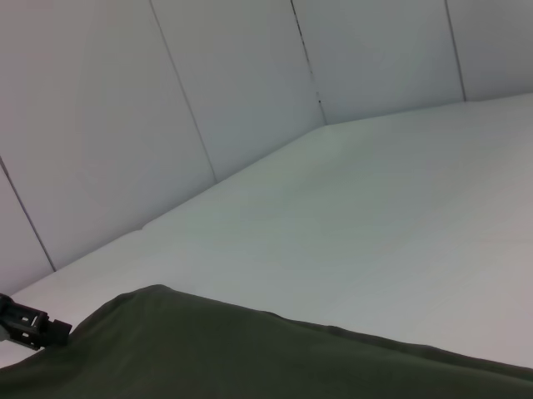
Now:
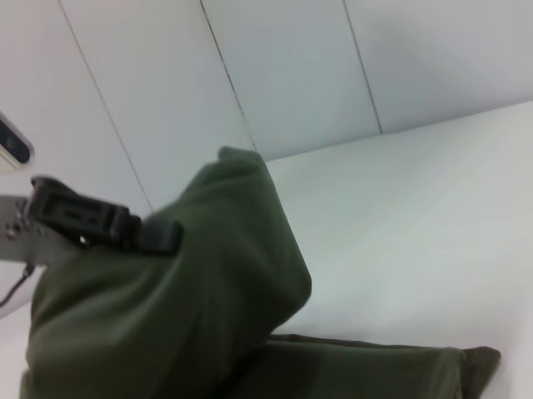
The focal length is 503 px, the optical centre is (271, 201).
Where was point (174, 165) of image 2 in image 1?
[236, 122]
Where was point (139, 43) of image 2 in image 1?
out of view
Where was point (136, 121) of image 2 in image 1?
[200, 73]
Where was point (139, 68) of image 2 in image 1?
[207, 16]
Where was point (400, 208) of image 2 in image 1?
[487, 191]
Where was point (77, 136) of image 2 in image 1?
[140, 85]
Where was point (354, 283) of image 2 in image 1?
[432, 277]
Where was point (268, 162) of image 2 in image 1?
[334, 124]
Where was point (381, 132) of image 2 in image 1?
[465, 99]
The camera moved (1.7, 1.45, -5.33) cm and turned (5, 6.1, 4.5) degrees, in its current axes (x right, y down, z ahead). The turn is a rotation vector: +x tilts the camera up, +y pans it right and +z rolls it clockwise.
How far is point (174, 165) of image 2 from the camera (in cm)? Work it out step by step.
In image 1: (236, 122)
Lens distortion: small
With the camera's turn undone = (236, 122) rotated by (-5, -6.1, -4.5) degrees = (178, 171)
Parallax in y = 171 - 165 = 6 px, too small to triangulate
Depth ~ 120.4 cm
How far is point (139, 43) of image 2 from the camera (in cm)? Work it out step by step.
In image 1: out of view, so can't triangulate
Depth ~ 115.0 cm
